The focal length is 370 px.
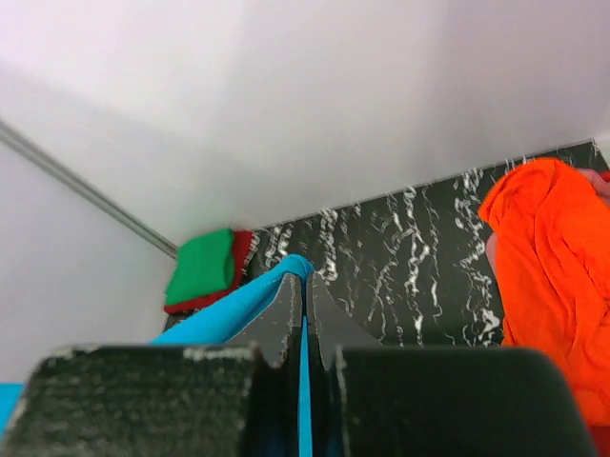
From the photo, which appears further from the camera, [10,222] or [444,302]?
[10,222]

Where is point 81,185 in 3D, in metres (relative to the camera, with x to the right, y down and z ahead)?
(-0.594, -0.124, 0.967)

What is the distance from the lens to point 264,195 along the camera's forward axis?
0.973m

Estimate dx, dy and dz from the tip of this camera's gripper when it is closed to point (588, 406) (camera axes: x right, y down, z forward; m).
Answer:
(0.370, 0.209, 0.337)

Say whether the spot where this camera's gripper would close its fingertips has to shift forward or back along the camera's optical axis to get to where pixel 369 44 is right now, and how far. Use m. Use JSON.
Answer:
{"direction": "forward", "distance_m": 0.481}

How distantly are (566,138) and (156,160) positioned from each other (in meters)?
0.905

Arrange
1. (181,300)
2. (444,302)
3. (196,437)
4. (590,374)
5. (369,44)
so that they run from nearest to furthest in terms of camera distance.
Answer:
(196,437) < (590,374) < (369,44) < (444,302) < (181,300)

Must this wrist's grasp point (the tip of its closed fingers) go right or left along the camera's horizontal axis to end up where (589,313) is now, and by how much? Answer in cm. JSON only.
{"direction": "right", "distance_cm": 40.0}

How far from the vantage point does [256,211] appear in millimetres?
1034

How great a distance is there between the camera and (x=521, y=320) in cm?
54.0

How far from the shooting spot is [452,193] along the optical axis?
84.1cm

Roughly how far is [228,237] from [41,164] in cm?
48.3

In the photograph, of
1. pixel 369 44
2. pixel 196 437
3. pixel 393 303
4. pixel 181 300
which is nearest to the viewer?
pixel 196 437

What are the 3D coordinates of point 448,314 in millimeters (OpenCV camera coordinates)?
(260, 153, 693)

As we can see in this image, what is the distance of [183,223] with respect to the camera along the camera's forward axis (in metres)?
1.101

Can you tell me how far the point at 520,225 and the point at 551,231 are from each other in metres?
0.046

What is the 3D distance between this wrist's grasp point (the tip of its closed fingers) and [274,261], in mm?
856

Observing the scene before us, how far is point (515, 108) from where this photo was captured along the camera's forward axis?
0.711 meters

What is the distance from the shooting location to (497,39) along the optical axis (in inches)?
23.95

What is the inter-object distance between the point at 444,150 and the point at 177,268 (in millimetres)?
795

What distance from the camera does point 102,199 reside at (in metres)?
1.013

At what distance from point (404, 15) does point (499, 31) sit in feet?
0.521

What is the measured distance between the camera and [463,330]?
0.663 m

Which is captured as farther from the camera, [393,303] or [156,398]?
[393,303]

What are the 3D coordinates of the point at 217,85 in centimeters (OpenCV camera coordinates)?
(-17.5, -28.4, 71.6)

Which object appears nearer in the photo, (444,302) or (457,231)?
(444,302)

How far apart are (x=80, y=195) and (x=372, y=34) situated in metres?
0.832
